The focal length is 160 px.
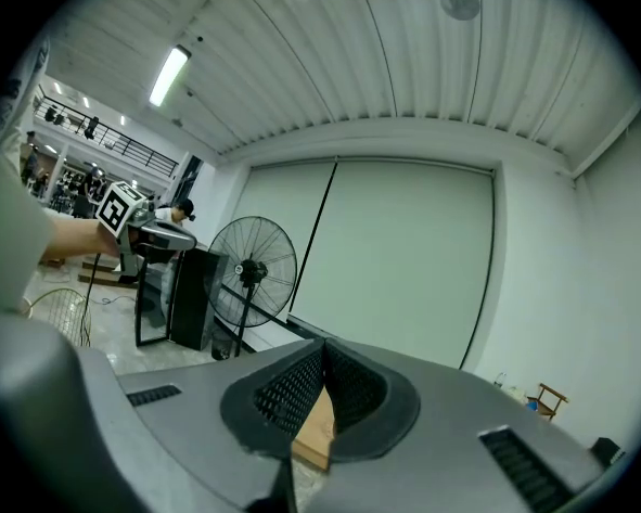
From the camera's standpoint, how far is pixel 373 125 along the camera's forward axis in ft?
4.609

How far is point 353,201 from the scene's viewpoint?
5.421 feet

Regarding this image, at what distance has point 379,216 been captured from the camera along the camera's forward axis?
4.905 ft

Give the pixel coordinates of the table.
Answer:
[311,432]

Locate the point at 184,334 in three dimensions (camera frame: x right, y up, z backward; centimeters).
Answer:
(-139.0, -78.3, -130.5)

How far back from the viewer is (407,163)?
57.38 inches

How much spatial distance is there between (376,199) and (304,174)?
3.505 feet

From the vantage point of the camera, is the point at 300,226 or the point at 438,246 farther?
the point at 300,226

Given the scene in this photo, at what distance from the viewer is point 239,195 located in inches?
102.94

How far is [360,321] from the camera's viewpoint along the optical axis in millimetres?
1384

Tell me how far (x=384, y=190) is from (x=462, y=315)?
1.343 metres

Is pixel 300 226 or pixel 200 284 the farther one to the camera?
pixel 300 226

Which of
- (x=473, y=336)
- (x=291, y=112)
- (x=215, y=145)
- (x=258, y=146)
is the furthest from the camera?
(x=215, y=145)

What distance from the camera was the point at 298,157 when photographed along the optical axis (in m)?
2.113

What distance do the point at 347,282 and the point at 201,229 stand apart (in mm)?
2894

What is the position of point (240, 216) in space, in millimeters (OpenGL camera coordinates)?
(-1302, 653, -2488)

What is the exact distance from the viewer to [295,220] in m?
1.937

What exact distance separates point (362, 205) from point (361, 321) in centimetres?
112.7
